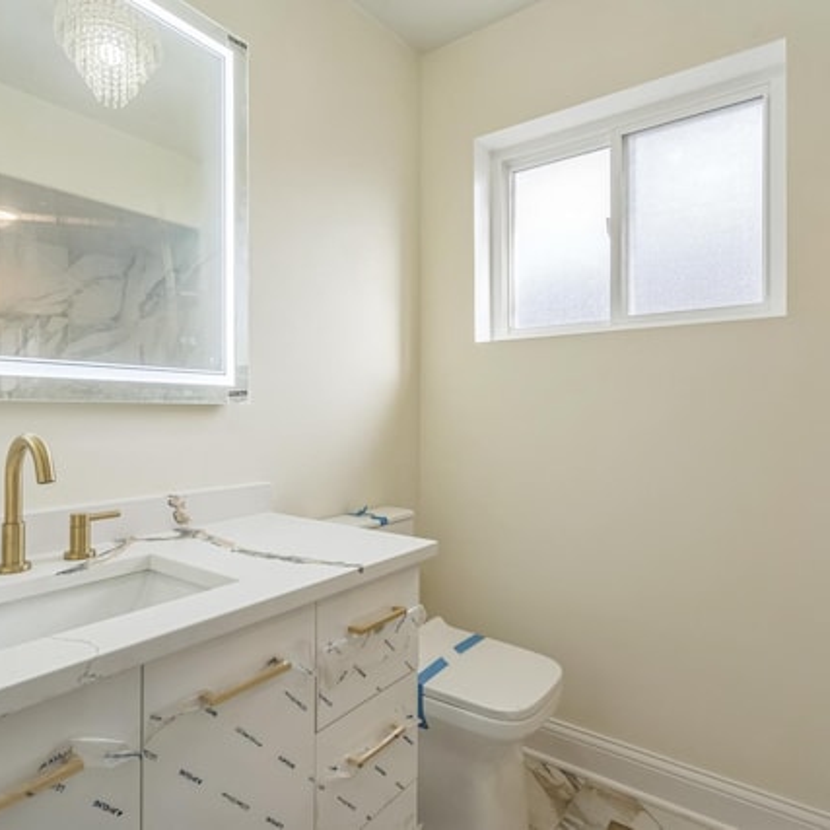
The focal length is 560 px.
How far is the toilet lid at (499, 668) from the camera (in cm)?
149.3
